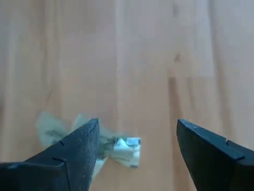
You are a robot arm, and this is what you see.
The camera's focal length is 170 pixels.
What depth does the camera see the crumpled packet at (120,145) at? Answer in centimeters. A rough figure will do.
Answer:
About 13 centimeters
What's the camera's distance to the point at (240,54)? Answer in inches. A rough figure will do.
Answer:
About 6 inches
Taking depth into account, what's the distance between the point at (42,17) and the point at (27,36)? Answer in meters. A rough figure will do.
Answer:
About 0.02 meters
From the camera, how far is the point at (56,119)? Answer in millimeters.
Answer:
About 136 millimeters
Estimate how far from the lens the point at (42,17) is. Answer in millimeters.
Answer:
About 150 millimeters
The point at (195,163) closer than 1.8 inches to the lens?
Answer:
No
